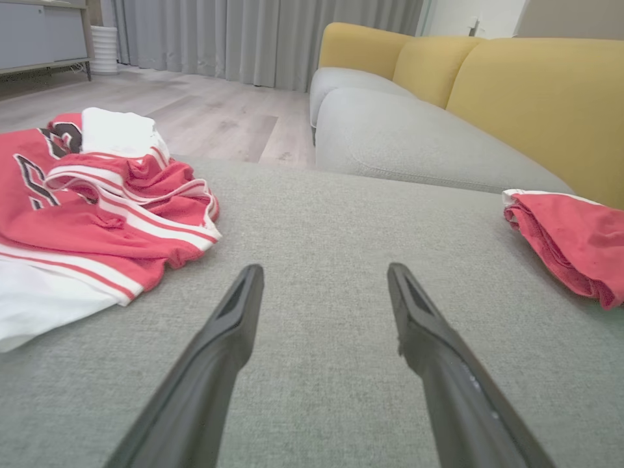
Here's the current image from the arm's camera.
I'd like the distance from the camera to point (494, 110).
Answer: 115.6 cm
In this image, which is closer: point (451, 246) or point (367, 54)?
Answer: point (451, 246)
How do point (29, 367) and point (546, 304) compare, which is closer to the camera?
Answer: point (29, 367)
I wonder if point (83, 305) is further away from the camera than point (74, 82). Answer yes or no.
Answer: no
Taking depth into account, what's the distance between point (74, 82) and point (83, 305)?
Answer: 293.1 cm
